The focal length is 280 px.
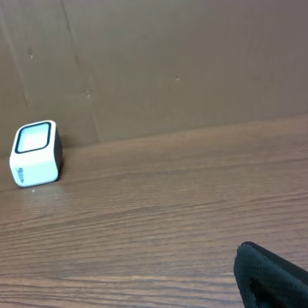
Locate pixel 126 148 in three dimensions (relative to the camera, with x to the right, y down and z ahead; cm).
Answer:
(-6.1, -1.2, 59.5)

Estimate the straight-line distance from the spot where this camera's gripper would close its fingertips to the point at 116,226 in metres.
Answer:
0.294

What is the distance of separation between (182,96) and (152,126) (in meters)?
0.091

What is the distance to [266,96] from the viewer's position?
1.947ft

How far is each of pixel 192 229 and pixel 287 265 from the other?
285 mm

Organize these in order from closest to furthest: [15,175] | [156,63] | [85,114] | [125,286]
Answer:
[125,286]
[15,175]
[156,63]
[85,114]

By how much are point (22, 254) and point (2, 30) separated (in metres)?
0.457

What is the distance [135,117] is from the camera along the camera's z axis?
0.617 m

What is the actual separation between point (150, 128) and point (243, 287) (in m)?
0.543

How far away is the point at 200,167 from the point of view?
48.5 centimetres

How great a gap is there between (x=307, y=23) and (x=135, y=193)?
42.1 cm

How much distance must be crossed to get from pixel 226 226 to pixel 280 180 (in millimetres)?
121

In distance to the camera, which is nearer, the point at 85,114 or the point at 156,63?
the point at 156,63

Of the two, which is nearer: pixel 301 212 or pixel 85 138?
pixel 301 212

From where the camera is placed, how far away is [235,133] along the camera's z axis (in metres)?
0.577

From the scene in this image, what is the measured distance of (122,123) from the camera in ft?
2.047

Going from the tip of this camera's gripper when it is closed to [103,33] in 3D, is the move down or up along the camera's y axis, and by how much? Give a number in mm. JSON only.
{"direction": "up", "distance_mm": 273}

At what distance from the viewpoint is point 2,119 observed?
0.626 meters

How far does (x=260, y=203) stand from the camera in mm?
386

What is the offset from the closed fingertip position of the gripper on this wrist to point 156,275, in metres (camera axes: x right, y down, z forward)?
(0.019, 0.096, 0.210)

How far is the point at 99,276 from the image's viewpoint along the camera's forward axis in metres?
0.307

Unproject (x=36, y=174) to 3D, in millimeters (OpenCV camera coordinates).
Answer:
(-221, 38, 495)

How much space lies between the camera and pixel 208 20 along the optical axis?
1.731 ft

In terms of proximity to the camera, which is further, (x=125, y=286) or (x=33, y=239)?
(x=33, y=239)

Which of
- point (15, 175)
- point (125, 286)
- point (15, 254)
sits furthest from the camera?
point (15, 175)

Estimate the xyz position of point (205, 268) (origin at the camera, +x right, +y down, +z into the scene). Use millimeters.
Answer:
(53, 120, 306)

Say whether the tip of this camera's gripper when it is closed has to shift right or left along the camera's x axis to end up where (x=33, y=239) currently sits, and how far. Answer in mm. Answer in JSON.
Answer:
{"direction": "left", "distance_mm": 156}
